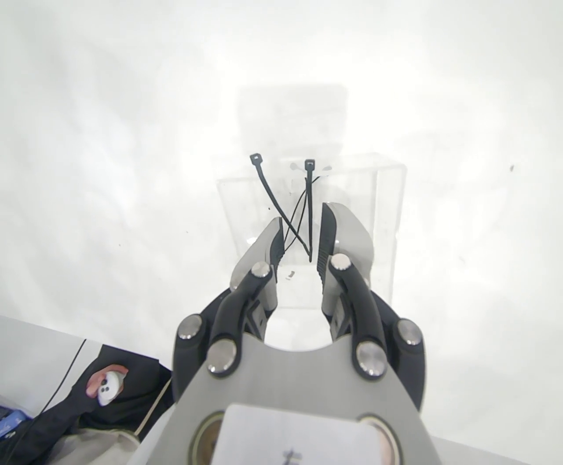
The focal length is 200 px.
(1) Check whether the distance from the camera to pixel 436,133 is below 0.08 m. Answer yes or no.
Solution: no
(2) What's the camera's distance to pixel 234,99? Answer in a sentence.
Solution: It's about 0.120 m away.
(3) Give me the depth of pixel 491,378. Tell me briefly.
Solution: Somewhere near 0.193 m.
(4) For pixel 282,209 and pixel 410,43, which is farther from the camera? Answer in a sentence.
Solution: My answer is pixel 282,209.
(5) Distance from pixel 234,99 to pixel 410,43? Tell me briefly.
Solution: Looks like 0.099 m.
